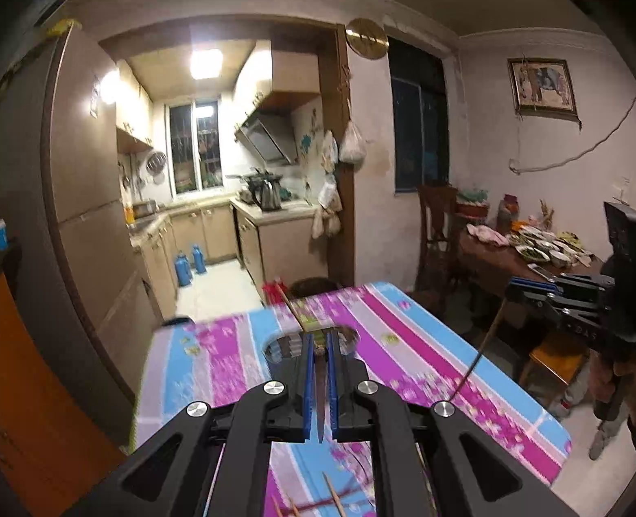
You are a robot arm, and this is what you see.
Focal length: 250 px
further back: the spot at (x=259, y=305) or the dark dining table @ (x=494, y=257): The spot at (x=259, y=305).
